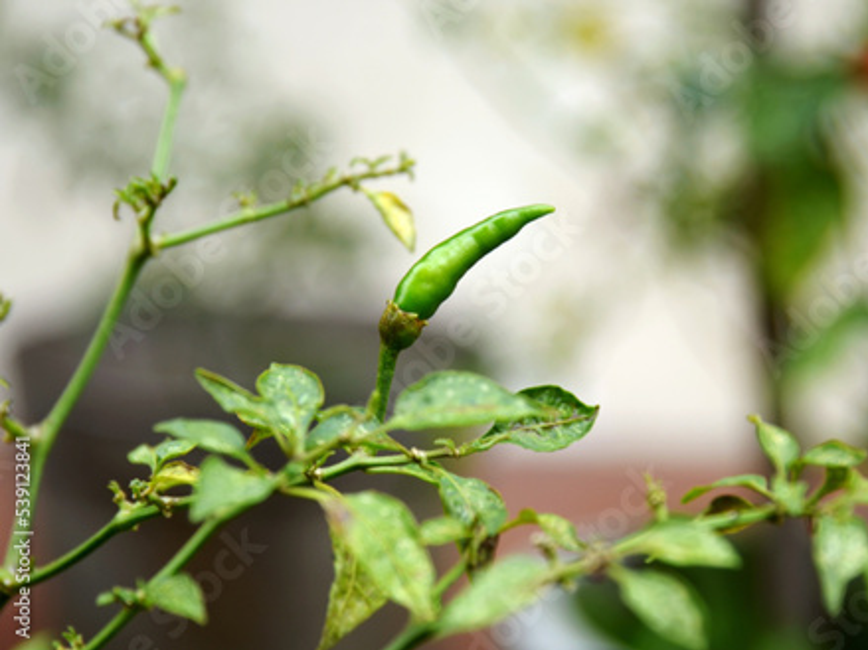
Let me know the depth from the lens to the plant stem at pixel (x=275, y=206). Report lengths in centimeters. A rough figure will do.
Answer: 33cm
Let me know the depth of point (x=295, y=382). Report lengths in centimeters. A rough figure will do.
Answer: 30cm
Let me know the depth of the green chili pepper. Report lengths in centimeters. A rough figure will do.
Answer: 33cm
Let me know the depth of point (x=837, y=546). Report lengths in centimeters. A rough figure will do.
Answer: 28cm
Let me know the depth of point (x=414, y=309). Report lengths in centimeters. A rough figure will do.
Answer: 33cm
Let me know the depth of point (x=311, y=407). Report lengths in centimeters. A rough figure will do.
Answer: 29cm
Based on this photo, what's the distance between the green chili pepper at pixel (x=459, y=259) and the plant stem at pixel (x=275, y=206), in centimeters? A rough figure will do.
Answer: 4cm
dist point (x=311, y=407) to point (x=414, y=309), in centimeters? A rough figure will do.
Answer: 5cm
